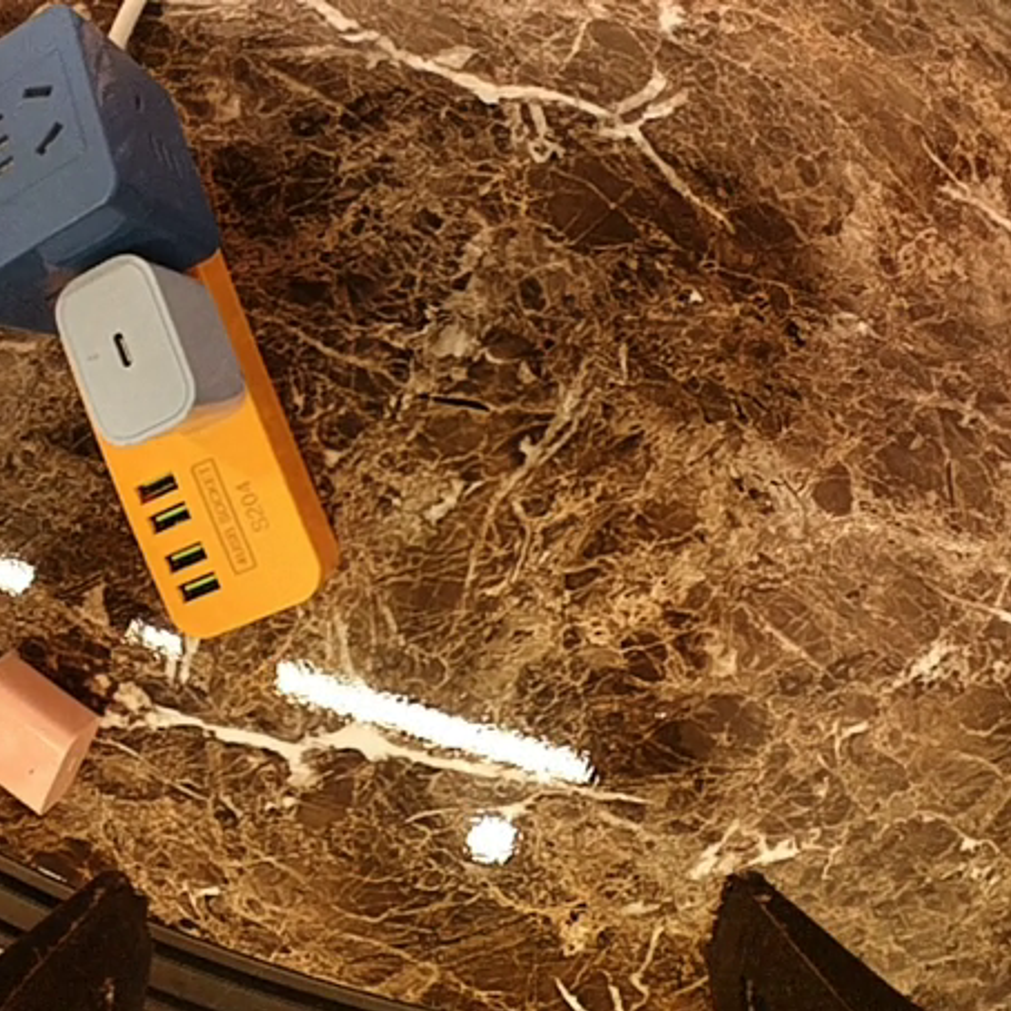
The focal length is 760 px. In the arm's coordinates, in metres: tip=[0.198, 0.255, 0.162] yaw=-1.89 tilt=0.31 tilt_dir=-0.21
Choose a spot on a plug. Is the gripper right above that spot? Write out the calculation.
Plug: pixel (145, 339)
Spot straight below the gripper: (449, 631)
Error right in the image: about -0.067 m
Error up in the image: about 0.086 m
Image right, in the arm's axes = (cos(yaw), sin(yaw)) = (cos(-1.89), sin(-1.89)) = (-0.314, -0.949)
Image up, in the arm's axes = (-sin(yaw), cos(yaw)) = (0.949, -0.314)
Move = error right * image right + error up * image up = -0.067 * (-0.314, -0.949) + 0.086 * (0.949, -0.314) = (0.103, 0.037) m
New position = tip + move = (0.198, 0.255) + (0.103, 0.037) = (0.301, 0.292) m
Distance to move = sqrt(0.103^2 + 0.037^2) = 0.109 m
Lined up (within 0.02 m)? 0.109 >= 0.02, so no
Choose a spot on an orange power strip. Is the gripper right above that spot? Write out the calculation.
Orange power strip: pixel (219, 499)
Spot straight below the gripper: (449, 631)
Error right in the image: about -0.063 m
Error up in the image: about 0.045 m
Image right, in the arm's axes = (cos(yaw), sin(yaw)) = (cos(-1.89), sin(-1.89)) = (-0.314, -0.949)
Image up, in the arm's axes = (-sin(yaw), cos(yaw)) = (0.949, -0.314)
Move = error right * image right + error up * image up = -0.063 * (-0.314, -0.949) + 0.045 * (0.949, -0.314) = (0.062, 0.046) m
New position = tip + move = (0.198, 0.255) + (0.062, 0.046) = (0.260, 0.301) m
Distance to move = sqrt(0.062^2 + 0.046^2) = 0.077 m
Lined up (within 0.02 m)? 0.077 >= 0.02, so no
